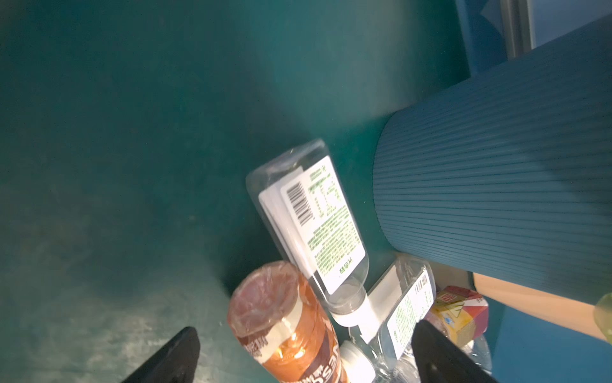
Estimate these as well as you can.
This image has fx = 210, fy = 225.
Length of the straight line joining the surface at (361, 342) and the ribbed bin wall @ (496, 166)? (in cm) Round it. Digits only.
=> 20
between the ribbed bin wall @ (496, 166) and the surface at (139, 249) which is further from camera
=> ribbed bin wall @ (496, 166)
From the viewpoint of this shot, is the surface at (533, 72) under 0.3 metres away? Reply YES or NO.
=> YES
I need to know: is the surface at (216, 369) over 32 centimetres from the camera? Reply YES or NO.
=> NO
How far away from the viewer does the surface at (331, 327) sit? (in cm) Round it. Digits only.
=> 17
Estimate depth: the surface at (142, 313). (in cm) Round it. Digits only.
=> 14
